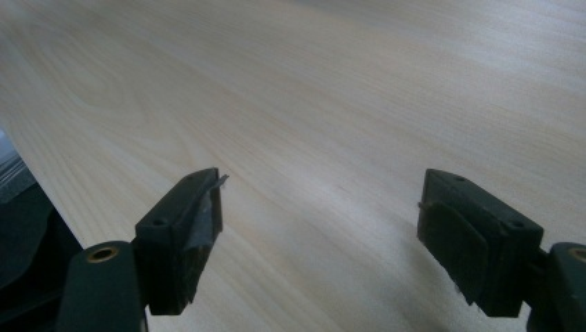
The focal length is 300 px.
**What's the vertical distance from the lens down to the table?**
12.7cm.

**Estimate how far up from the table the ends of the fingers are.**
2.6cm.

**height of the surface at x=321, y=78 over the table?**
0.0cm.

